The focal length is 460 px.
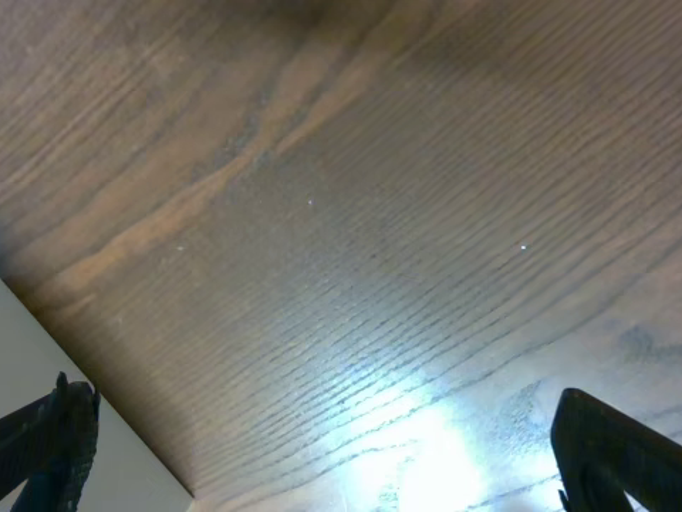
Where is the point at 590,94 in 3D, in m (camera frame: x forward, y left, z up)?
(0.224, -0.120, 0.078)

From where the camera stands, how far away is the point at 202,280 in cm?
26.4

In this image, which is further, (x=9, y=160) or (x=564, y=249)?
(x=9, y=160)

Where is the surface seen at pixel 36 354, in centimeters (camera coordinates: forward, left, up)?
(25.9, 17.7, -5.7)

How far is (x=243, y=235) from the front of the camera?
256 millimetres

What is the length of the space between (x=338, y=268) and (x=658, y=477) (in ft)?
0.63

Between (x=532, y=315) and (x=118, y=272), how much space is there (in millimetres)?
235

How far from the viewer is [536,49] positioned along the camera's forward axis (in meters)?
0.22

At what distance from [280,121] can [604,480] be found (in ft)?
0.69

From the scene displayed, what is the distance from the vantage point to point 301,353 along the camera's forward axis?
265 millimetres

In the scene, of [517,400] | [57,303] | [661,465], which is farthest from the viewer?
[57,303]

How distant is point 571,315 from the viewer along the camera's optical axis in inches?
9.60

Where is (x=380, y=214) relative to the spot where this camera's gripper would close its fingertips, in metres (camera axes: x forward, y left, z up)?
(0.151, -0.024, 0.057)

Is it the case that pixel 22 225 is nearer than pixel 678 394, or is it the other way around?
pixel 678 394

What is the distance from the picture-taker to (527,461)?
0.26 m

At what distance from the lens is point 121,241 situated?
265mm

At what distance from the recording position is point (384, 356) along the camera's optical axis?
25.9 centimetres

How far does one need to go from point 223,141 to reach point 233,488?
0.692 feet

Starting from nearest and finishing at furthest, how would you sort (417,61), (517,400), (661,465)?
1. (661,465)
2. (417,61)
3. (517,400)

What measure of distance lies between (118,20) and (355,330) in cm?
21.3

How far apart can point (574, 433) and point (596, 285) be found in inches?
6.84

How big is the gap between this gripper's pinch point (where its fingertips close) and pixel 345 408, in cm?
18.1

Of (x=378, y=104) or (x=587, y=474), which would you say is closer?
(x=587, y=474)

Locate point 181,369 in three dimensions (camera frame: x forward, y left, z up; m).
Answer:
(0.275, 0.097, -0.068)

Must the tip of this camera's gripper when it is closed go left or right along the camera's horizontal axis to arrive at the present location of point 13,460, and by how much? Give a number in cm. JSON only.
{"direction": "left", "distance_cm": 4.7}

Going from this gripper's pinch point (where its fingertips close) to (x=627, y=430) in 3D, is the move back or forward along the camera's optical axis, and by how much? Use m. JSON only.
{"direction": "back", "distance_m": 0.018}

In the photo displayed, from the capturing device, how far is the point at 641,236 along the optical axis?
9.18 inches
